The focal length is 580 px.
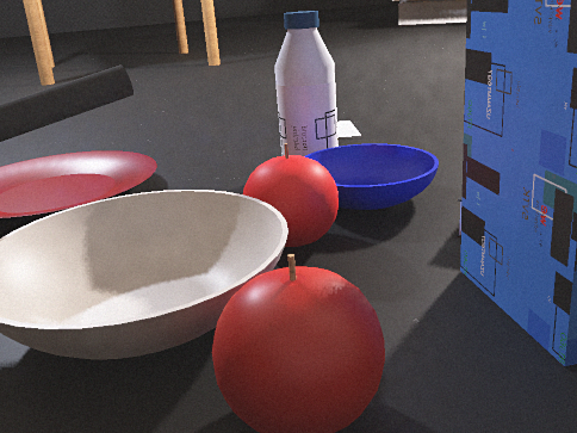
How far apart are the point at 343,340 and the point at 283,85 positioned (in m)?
0.33

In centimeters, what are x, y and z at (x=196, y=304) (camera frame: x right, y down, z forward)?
(-3.9, 3.8, 25.0)

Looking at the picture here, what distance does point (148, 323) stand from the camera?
244mm

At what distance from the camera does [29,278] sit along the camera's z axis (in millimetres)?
336

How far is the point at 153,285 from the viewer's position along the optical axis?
1.162ft

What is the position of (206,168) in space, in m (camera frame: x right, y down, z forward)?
(-0.083, -0.049, 0.587)

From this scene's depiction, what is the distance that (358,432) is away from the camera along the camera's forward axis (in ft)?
0.77

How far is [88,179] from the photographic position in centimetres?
56.9

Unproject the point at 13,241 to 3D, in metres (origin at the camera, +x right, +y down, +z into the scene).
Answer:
(-0.159, 0.014, 0.339)

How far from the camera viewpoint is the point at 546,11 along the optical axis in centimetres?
23.0

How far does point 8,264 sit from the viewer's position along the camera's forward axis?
13.00 inches

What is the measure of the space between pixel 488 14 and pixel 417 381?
0.575 feet

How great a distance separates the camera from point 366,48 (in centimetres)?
150.1

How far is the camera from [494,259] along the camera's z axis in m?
0.30

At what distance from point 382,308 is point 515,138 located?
0.11m

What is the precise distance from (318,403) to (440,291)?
5.82 inches
